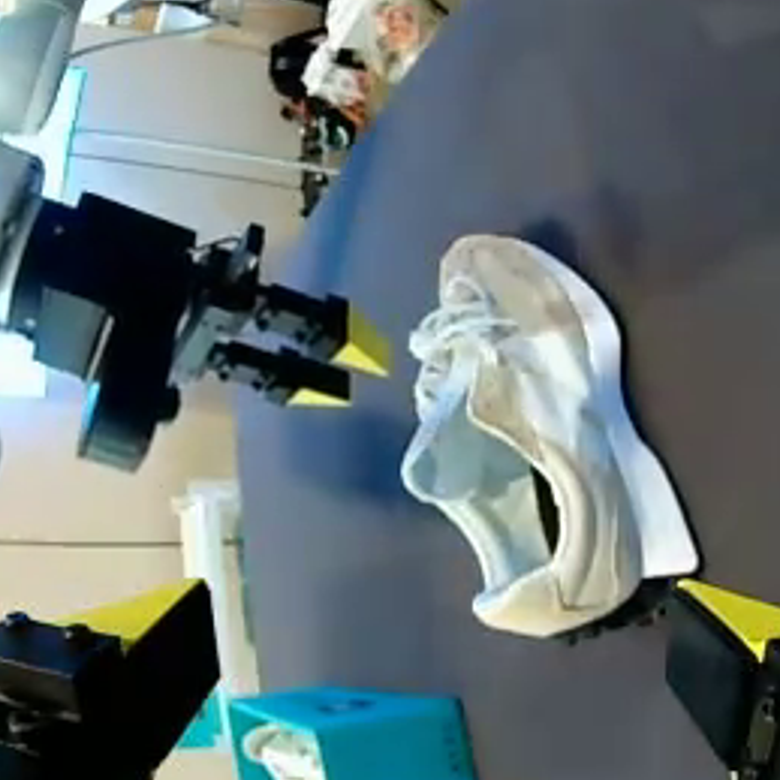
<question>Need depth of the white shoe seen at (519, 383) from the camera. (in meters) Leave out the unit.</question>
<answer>0.350</answer>
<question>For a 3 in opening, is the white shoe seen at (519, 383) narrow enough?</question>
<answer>Nope.</answer>
